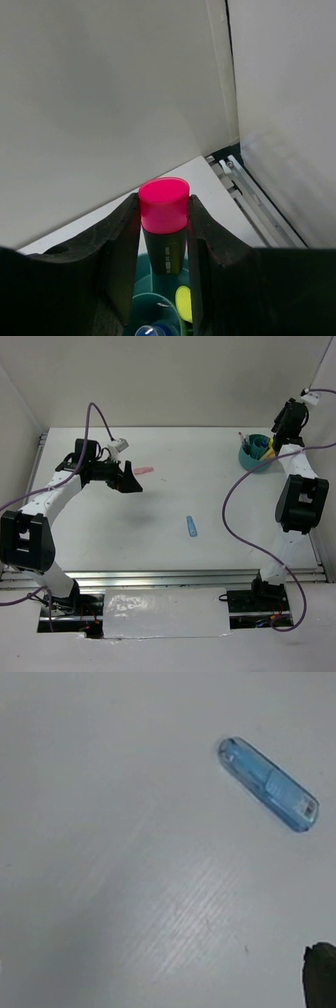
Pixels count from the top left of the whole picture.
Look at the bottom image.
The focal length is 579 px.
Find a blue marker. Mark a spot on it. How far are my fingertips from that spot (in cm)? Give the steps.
Where the fingertips would meet: at (146, 951), depth ≈ 14.9 cm
Blue marker: at (267, 787), depth ≈ 38.1 cm
Ahead = object depth − fingertip depth = 38.1 − 14.9 = 23.2 cm
Right of the fingertips ≈ 7.0 cm
Down from the fingertips ≈ -8.3 cm
Total distance = √(ahead² + right² + down²) = √(23.2² + 7.0² + (-8.3)²) = 25.6 cm
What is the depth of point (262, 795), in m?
0.385
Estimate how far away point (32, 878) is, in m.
0.307
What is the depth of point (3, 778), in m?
0.303
